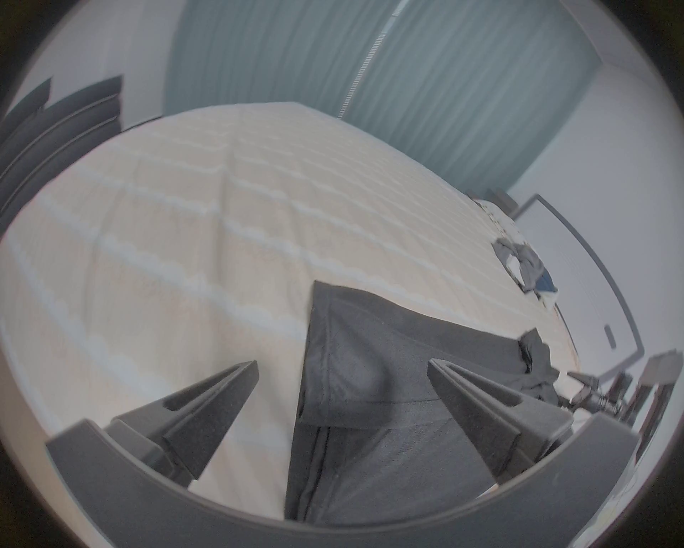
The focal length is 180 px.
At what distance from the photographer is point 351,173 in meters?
0.371

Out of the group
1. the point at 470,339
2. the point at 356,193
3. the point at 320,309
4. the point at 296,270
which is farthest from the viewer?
the point at 356,193

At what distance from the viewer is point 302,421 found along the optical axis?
0.092m

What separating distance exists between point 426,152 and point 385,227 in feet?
5.030

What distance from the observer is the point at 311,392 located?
10.3 cm

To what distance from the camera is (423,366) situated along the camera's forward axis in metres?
0.147

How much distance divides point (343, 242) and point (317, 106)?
5.002 feet

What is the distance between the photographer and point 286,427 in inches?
3.69

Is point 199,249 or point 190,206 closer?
point 199,249

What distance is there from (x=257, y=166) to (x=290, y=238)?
0.164m

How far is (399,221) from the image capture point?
324mm

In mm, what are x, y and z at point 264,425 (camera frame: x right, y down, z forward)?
(-48, 93, 89)

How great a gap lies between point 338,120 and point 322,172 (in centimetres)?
88.8

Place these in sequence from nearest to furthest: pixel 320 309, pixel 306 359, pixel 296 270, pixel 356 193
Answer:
pixel 306 359 → pixel 320 309 → pixel 296 270 → pixel 356 193

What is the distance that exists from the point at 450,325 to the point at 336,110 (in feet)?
5.304

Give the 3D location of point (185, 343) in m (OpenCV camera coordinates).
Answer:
(-0.103, 0.046, 0.095)

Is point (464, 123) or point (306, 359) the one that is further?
point (464, 123)

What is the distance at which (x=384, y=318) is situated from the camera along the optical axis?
0.544ft

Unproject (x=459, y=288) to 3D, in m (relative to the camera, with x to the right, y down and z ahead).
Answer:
(0.200, 0.024, 0.282)

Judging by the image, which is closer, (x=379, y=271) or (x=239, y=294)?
(x=239, y=294)

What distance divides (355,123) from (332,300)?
1.592m

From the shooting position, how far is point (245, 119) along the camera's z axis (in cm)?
37.4

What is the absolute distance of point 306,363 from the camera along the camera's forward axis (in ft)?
0.379
